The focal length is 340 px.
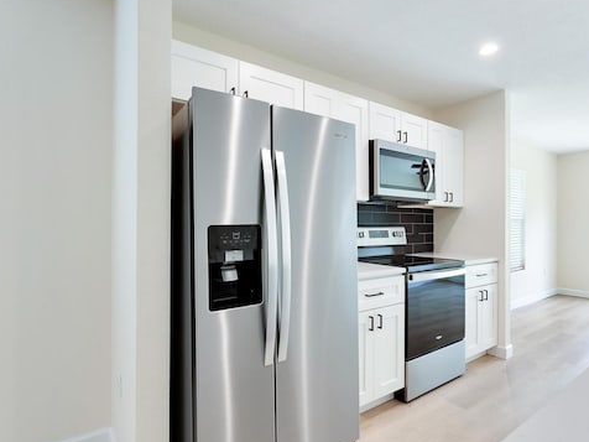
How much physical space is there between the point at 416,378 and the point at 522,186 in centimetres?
437

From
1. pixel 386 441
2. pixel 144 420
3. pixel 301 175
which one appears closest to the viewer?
pixel 144 420

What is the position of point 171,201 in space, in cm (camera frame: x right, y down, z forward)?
(-56, -9, 156)

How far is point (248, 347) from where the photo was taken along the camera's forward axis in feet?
4.92

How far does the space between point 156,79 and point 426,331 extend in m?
2.42

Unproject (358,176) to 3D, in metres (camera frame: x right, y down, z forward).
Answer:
(0.49, -0.34, 2.70)

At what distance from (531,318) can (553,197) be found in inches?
109

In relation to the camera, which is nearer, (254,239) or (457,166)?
(254,239)

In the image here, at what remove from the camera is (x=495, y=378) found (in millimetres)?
2886

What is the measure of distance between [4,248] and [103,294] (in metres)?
0.54

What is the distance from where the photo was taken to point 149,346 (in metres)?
1.36

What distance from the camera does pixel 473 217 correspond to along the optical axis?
3559 mm

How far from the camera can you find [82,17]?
2.02 meters

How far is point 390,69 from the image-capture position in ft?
9.81

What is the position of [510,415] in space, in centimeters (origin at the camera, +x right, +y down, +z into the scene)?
(147, 133, 231)

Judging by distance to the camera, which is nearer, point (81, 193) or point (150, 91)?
point (150, 91)

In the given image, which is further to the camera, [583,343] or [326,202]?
[583,343]

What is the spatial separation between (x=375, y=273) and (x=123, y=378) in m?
1.58

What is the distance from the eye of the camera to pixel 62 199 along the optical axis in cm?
192

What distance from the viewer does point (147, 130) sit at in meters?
1.39

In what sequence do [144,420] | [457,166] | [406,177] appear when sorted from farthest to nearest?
[457,166], [406,177], [144,420]

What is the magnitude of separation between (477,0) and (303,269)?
6.20 ft

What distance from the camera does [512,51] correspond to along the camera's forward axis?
2.70 metres
